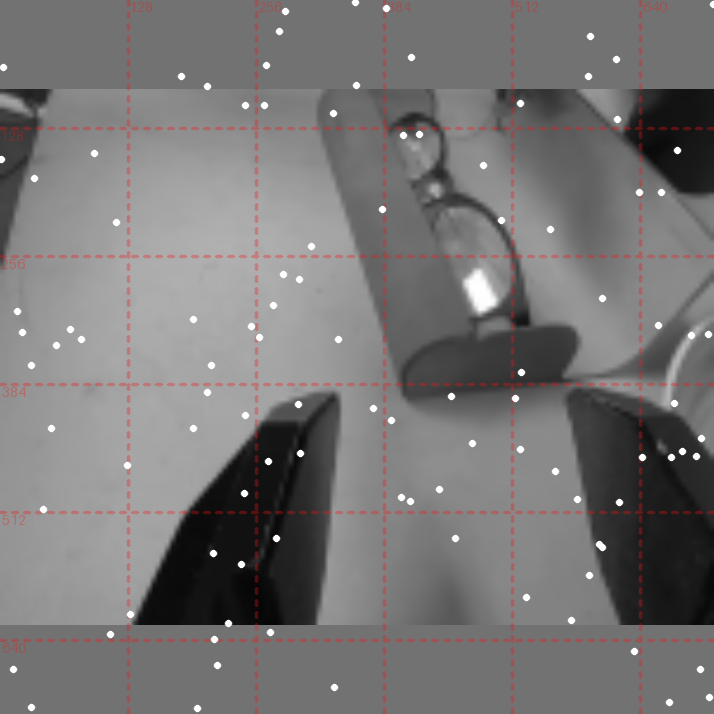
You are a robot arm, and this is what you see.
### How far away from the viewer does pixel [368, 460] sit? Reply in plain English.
It's about 0.167 m away.

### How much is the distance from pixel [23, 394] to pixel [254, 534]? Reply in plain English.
Somewhere around 0.135 m.

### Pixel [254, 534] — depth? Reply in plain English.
Pixel [254, 534] sits about 0.064 m away.

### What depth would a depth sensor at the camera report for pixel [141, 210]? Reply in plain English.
Around 0.225 m.

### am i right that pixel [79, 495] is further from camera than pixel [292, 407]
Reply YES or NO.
YES.

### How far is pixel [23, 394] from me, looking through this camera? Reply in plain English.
Depth: 0.169 m.

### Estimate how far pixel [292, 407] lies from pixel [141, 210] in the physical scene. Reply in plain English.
The distance is about 0.169 m.

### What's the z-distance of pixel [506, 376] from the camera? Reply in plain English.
Its depth is about 0.182 m.

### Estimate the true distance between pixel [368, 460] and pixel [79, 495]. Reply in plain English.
0.078 m or so.

